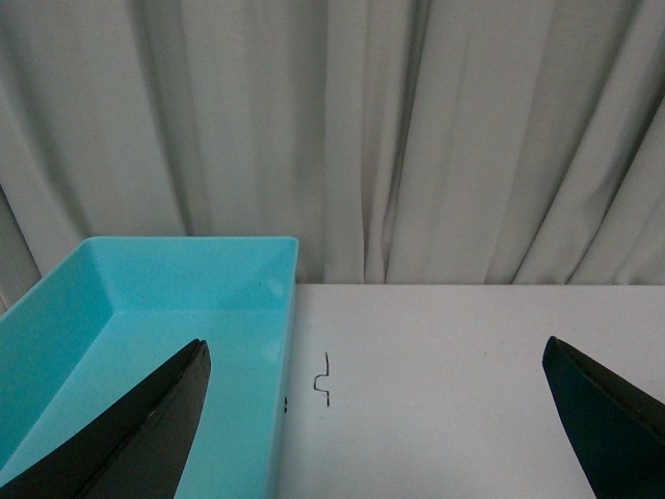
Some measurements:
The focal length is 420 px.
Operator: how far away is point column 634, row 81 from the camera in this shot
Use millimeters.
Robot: 407
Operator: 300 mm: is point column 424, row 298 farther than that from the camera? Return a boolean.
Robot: True
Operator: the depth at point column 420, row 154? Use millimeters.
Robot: 450
